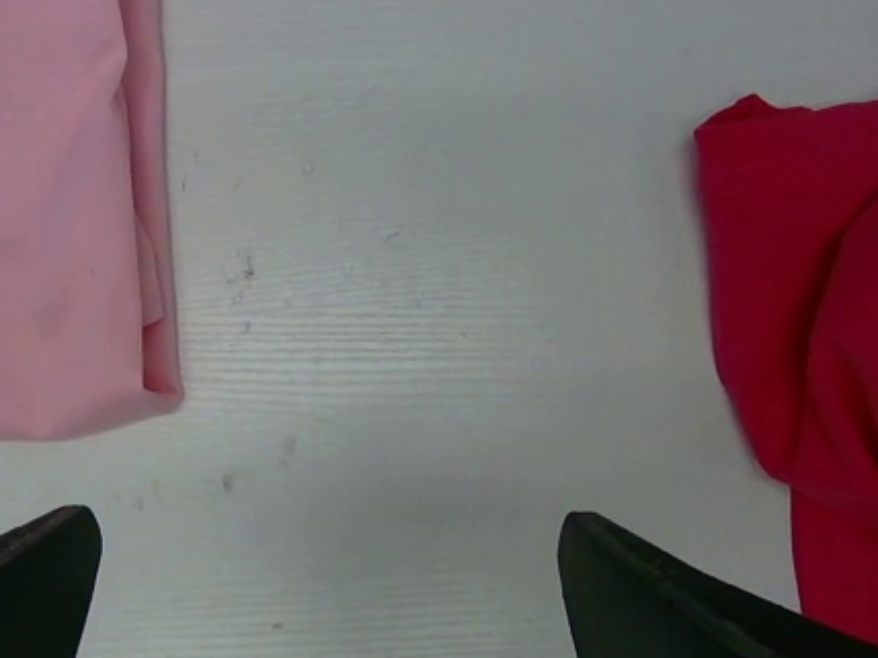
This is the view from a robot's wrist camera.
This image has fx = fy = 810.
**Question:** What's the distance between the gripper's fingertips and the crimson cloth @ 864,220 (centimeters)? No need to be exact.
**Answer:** 24 cm

